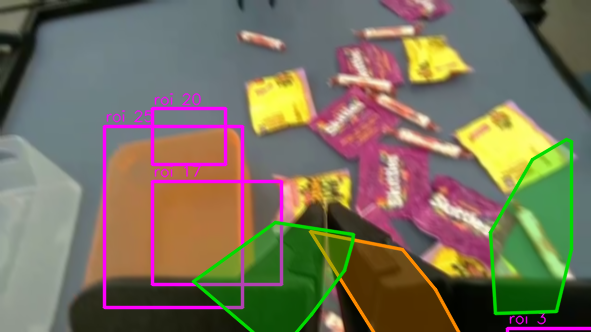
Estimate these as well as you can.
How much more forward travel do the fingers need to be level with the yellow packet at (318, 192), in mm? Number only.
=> 167
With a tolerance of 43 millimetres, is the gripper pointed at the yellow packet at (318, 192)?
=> nope
